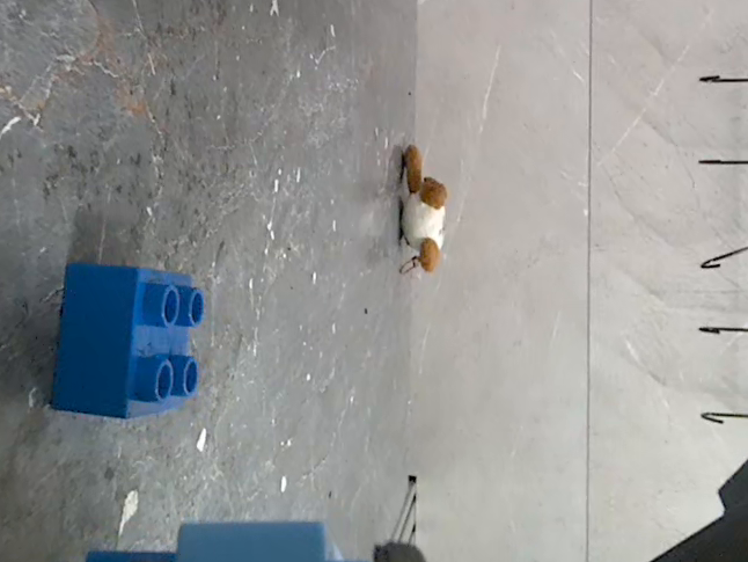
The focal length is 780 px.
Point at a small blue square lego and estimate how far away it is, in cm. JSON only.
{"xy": [127, 373], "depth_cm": 17.4}
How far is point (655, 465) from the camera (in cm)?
77.0
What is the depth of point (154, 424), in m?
0.228
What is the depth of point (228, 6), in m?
0.280
